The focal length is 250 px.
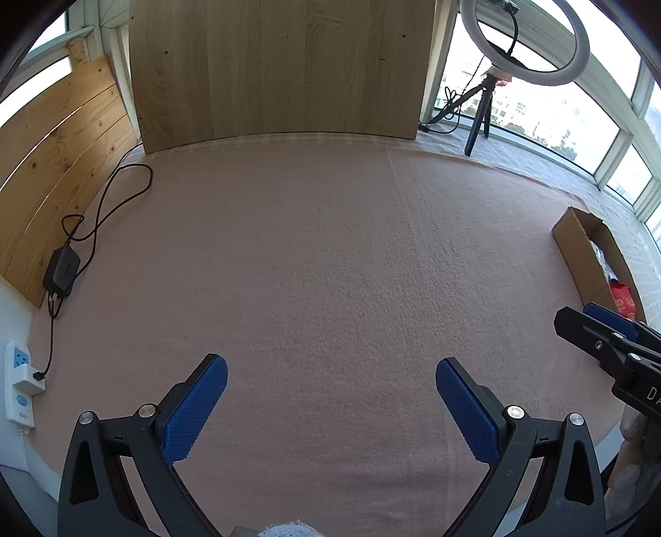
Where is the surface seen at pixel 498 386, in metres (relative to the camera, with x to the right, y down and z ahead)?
(0.162, 0.102, 0.196)

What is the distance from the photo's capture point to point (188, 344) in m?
0.204

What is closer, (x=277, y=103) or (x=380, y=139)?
(x=277, y=103)

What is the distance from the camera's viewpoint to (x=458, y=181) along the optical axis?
35.6cm

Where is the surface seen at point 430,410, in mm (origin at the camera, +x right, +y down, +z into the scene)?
(84, 110, 186)

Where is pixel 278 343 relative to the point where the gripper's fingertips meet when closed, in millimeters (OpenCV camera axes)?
(-46, 18, 82)

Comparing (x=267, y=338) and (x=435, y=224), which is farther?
(x=435, y=224)

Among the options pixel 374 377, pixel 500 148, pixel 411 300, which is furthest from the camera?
pixel 500 148

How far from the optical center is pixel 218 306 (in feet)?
0.742

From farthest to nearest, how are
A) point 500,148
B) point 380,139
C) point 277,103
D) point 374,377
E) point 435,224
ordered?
point 500,148 → point 380,139 → point 277,103 → point 435,224 → point 374,377

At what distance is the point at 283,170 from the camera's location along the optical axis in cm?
33.6

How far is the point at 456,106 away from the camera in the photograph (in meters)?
0.409

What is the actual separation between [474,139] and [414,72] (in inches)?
7.11

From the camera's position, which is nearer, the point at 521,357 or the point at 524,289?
the point at 521,357

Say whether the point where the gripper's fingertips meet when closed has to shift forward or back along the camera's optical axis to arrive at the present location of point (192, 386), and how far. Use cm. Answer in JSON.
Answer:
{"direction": "back", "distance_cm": 5.4}

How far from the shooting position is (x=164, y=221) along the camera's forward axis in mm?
280

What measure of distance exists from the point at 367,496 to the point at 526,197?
1.739 ft

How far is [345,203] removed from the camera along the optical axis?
0.304 m

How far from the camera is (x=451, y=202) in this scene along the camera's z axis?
32.4cm

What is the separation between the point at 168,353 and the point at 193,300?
0.195ft

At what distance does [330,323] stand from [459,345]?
0.126m

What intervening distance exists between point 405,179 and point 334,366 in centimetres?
28.0

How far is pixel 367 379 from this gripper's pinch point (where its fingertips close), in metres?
0.089

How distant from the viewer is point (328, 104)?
1.201 feet

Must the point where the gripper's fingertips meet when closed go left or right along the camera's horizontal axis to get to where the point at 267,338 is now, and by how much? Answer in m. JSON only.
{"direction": "left", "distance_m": 0.056}

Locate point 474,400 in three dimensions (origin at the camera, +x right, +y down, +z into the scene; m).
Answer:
(0.050, 0.042, 0.072)

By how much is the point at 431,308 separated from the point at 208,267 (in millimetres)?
232
